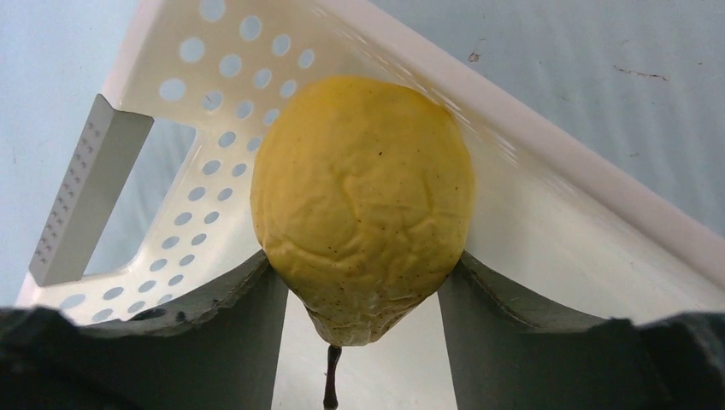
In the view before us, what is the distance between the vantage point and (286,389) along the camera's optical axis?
0.623 feet

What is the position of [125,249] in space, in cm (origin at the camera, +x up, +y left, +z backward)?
(-2.9, 16.2, -24.5)

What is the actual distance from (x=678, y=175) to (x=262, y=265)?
0.137 meters

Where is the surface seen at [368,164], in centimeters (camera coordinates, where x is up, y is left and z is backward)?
(1.1, -0.1, -9.4)

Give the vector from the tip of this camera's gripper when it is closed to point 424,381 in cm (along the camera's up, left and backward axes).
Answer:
(-5.9, -2.6, -0.9)

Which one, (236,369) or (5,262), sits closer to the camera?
(236,369)

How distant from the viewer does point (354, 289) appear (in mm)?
101

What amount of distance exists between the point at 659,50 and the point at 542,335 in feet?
0.373

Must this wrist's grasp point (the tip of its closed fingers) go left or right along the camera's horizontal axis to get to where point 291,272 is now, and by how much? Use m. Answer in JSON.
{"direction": "left", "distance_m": 0.020}

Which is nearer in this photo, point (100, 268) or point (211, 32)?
point (211, 32)

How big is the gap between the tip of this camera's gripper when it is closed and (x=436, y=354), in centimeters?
5.6

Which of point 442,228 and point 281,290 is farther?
point 281,290

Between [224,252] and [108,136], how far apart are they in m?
0.080

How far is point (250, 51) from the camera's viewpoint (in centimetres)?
13.0

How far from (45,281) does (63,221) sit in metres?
0.027

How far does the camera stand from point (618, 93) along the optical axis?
0.406 ft

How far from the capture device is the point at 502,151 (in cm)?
14.1

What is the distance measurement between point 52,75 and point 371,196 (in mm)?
315

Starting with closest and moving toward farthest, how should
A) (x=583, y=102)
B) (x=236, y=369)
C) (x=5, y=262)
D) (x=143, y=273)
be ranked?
(x=236, y=369) < (x=583, y=102) < (x=143, y=273) < (x=5, y=262)

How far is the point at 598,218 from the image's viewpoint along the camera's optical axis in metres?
0.128

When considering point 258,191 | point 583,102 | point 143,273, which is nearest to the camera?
point 258,191

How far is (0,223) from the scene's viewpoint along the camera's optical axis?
318 millimetres

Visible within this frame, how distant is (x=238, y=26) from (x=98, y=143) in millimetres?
59

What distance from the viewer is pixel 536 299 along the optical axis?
88 millimetres

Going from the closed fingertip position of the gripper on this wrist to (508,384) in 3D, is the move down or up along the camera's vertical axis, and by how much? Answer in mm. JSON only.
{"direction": "down", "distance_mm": 20}

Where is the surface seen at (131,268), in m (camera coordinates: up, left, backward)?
(-0.026, 0.098, -0.153)

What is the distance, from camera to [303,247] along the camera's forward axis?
3.85 inches
